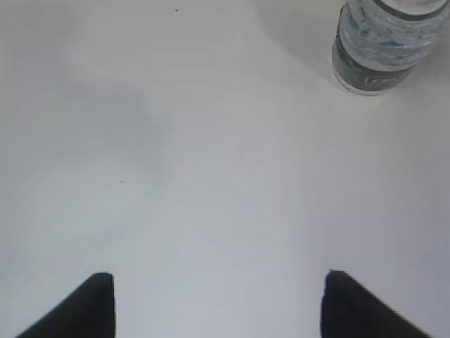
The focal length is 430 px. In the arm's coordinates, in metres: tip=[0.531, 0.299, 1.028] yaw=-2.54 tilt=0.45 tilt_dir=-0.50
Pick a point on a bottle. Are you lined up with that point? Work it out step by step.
Bottle: pixel (387, 31)
Spot straight below the gripper: (275, 235)
Offset right in the image ≈ 0.066 m
Offset up in the image ≈ 0.119 m
Image right, in the arm's axes = (cos(yaw), sin(yaw)) = (cos(-2.54), sin(-2.54)) = (-0.824, -0.566)
Image up, in the arm's axes = (-sin(yaw), cos(yaw)) = (0.566, -0.824)
Move = offset right · image right + offset up · image up = 0.066 · (-0.824, -0.566) + 0.119 · (0.566, -0.824) = (0.013, -0.135) m
Target = tip + move = (0.531, 0.299) + (0.013, -0.135) = (0.544, 0.164) m
Length of the move = √(0.013² + (-0.135)²) = 0.136 m
Lined up (within 0.02 m)? 0.136 ≥ 0.02, so no
